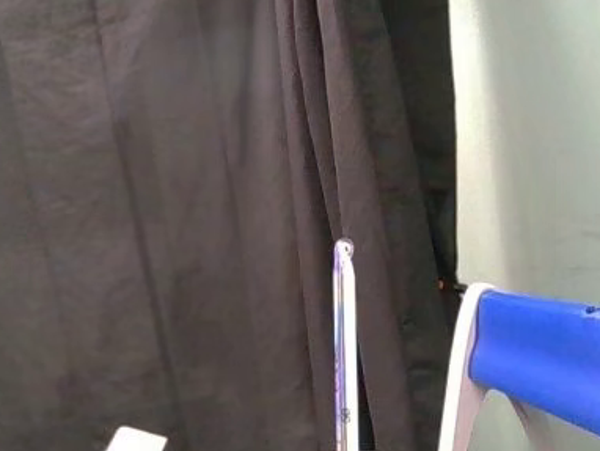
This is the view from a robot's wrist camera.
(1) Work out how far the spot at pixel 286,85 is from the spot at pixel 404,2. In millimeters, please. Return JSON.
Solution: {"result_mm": 289}
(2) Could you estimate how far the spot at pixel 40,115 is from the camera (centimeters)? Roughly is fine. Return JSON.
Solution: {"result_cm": 118}
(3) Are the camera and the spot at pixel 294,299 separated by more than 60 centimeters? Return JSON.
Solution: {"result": true}
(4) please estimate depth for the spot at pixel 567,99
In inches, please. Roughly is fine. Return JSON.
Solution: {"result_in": 38}
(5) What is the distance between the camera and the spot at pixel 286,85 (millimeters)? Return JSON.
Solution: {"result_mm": 1043}
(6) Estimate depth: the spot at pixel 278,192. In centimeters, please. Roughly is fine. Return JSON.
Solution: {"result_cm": 111}
